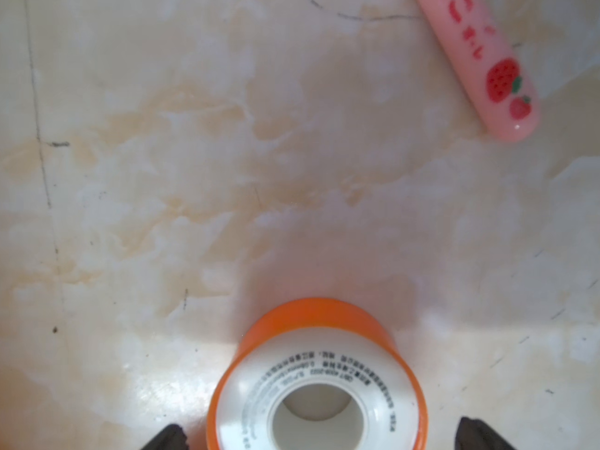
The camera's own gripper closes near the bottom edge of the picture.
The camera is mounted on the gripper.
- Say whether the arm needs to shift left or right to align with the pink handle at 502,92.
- From what I can see, right.
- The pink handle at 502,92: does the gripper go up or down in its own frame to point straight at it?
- The gripper should go up.
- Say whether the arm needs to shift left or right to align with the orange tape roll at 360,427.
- From what I can see, right.
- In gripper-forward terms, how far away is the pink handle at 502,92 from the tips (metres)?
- About 0.044 metres along the axis.
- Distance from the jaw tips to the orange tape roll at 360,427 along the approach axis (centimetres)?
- Around 1.0 centimetres forward.
